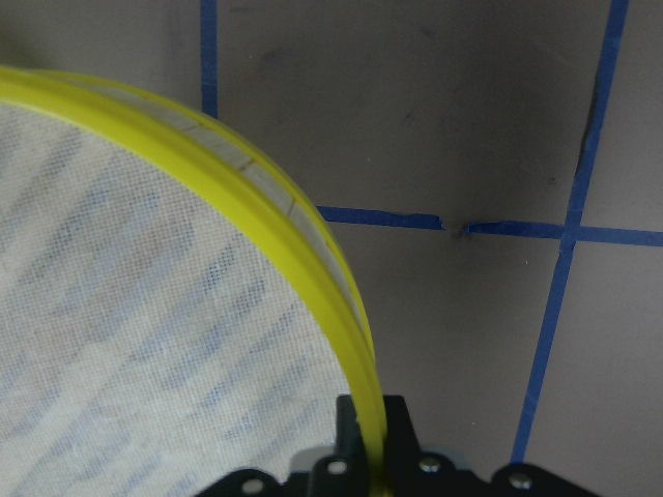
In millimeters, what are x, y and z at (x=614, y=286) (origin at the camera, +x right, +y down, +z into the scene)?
(187, 28, 323)

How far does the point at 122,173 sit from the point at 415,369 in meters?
0.26

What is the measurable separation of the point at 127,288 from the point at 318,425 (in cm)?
8.5

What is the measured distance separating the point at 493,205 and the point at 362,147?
0.305ft

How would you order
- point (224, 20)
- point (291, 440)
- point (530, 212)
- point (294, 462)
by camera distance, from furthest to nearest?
point (530, 212) → point (224, 20) → point (291, 440) → point (294, 462)

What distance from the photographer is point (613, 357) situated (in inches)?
13.37

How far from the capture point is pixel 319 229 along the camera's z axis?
0.490ft

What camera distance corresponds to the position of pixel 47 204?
0.528 feet

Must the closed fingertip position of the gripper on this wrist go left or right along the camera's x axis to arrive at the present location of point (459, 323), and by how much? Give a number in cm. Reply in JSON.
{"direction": "right", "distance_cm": 7.5}

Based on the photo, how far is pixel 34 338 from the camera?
179 mm

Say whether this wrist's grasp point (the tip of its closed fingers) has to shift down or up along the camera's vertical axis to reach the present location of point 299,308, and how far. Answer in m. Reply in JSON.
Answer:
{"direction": "up", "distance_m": 0.039}

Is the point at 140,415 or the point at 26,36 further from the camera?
the point at 26,36

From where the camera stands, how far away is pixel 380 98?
0.29 m

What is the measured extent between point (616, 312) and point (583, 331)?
25 mm

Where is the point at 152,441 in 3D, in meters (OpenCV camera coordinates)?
(-0.074, 0.079, 0.192)

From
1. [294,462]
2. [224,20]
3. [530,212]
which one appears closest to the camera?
[294,462]

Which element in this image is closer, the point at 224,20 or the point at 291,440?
the point at 291,440

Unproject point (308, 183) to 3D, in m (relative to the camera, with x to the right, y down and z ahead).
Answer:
(-0.019, -0.040, 0.311)

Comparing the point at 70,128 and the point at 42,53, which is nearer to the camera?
the point at 70,128

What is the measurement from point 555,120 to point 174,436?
0.884 feet

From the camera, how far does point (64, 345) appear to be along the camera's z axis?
181mm

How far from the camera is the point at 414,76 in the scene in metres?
0.29

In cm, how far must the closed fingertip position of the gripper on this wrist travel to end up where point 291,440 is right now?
3.8

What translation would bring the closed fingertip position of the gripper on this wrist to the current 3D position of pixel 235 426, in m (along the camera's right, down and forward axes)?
(-0.050, 0.010, 0.026)

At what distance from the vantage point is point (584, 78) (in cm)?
28.3

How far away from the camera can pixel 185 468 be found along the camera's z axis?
0.19 metres

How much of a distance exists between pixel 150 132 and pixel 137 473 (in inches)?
6.03
